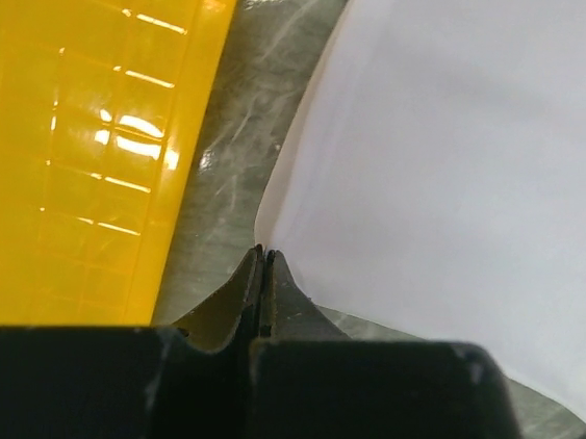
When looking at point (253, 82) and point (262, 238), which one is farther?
point (262, 238)

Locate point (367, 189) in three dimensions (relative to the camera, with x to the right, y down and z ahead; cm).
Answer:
(4.3, -1.7, 23.3)

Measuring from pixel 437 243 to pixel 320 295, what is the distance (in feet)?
0.261

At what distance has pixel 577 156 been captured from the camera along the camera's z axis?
0.768ft

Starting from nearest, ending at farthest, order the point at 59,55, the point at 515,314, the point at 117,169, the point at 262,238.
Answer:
the point at 59,55
the point at 117,169
the point at 262,238
the point at 515,314

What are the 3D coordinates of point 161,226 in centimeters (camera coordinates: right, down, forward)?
(-7.4, 0.4, 22.7)

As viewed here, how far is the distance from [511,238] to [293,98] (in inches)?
6.39

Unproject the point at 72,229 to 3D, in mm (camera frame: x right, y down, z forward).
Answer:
(-123, 5, 223)

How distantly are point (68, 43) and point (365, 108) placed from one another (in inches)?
5.81

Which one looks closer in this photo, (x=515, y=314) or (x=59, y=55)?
(x=59, y=55)

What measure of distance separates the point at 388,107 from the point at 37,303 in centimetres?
23.2

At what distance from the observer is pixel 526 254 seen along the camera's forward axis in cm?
26.1

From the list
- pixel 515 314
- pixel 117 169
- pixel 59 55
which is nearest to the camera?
pixel 59 55

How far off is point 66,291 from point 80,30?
14.6 cm

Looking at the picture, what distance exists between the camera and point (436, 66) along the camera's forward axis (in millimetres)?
207

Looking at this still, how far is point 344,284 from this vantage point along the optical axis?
10.21 inches

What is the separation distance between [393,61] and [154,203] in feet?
0.480

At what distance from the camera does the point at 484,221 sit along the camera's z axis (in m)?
0.247

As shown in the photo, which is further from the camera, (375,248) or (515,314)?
(515,314)

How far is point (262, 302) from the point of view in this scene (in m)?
0.099

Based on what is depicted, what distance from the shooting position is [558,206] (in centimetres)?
24.8

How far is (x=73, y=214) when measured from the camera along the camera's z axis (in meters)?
0.219

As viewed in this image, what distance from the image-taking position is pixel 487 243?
10.03 inches
